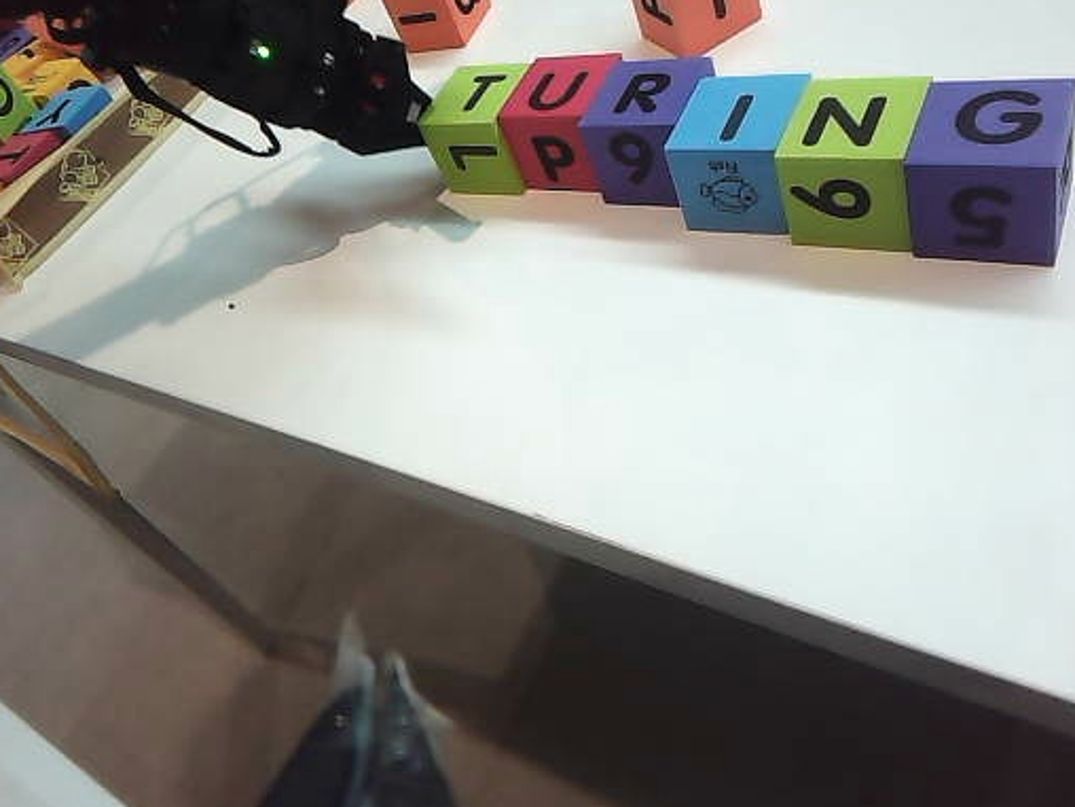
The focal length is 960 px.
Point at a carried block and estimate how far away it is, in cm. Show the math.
Pixel: (991, 153)
Endpoints: (985, 259), (992, 82)
Size in pixels = √((992 - 985)² + (259 - 82)²) = 177 px
Real size ≈ 6.9 cm
Distance from the camera = focal length × real size / size in pixels = 960 × 6.9 / 177 = 37.4 cm
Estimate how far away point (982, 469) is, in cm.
32.7
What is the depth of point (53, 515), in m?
1.654
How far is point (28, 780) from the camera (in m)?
0.393
